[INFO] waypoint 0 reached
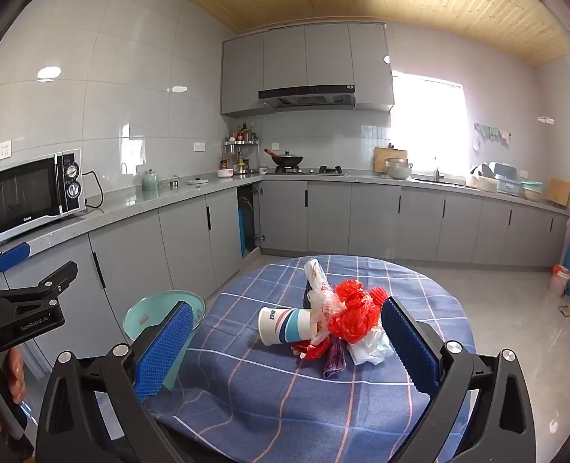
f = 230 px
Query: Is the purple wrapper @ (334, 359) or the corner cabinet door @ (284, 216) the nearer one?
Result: the purple wrapper
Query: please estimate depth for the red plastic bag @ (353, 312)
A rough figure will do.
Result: 30 centimetres
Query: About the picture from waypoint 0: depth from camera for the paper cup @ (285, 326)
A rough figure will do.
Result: 34 centimetres
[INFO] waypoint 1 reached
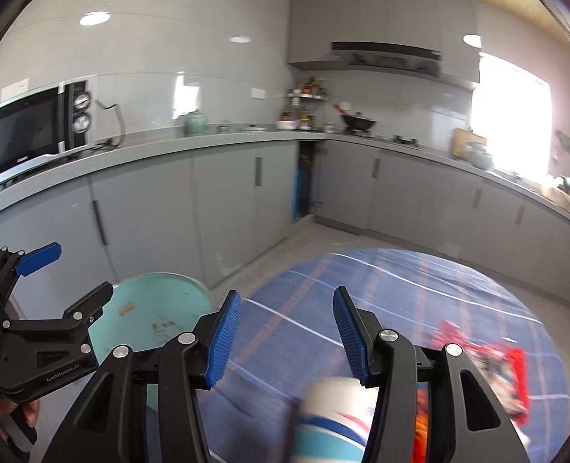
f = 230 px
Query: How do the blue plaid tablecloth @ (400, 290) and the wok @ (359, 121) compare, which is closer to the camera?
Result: the blue plaid tablecloth
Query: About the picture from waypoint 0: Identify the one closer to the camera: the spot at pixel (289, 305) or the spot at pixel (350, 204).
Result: the spot at pixel (289, 305)
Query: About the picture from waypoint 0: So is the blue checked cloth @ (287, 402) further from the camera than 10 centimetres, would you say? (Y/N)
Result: Y
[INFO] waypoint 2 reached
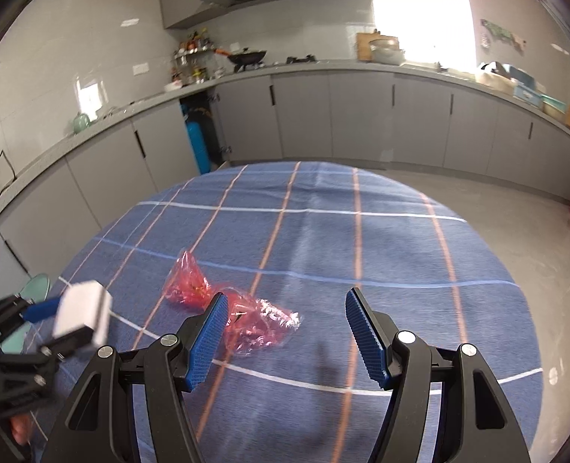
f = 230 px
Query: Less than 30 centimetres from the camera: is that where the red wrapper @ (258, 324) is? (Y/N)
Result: Y
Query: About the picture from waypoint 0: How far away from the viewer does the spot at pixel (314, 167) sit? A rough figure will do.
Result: 247 centimetres
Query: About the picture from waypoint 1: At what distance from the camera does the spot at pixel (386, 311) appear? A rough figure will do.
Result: 30 centimetres
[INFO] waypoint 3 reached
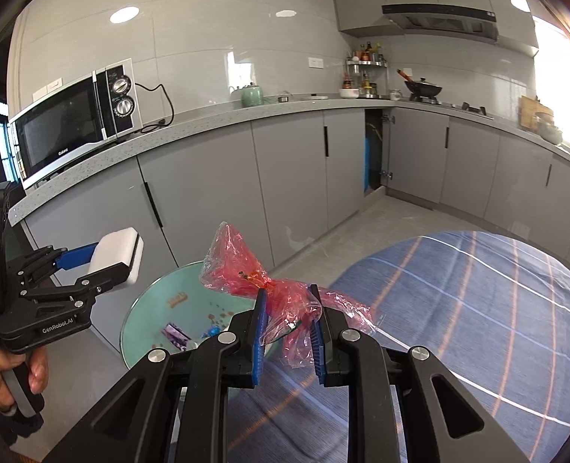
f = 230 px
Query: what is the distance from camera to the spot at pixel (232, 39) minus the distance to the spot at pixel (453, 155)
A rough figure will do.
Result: -20 centimetres
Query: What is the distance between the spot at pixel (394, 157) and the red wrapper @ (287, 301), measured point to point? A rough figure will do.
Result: 179 centimetres
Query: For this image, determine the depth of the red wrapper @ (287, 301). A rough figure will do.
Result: 11 centimetres
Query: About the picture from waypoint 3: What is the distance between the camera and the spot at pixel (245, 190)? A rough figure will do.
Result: 82 centimetres
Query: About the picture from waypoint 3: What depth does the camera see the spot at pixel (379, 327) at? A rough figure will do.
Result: 20 centimetres
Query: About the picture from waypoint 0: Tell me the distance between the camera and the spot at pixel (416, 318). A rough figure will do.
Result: 42 centimetres
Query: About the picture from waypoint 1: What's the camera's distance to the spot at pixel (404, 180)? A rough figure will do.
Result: 151 centimetres
